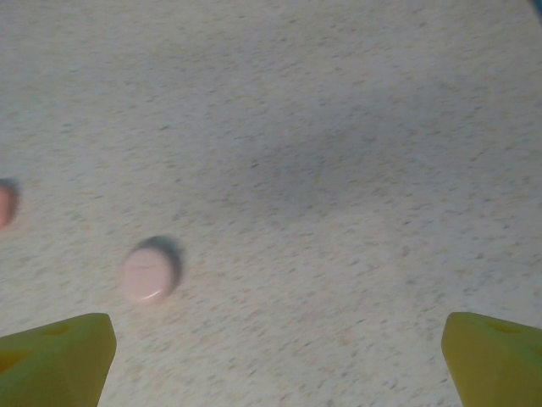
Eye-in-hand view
**What is the Euclidean distance between the point at <384, 169> and the point at <403, 118>, in inches? Round it.**
2

**What is the Euclidean distance between the point at <503, 247> and the point at <279, 281>, in inches? Round it.**
7

**What is the Euclidean distance between the point at <229, 320> and the point at <141, 166>, in inches? Round it.**
7

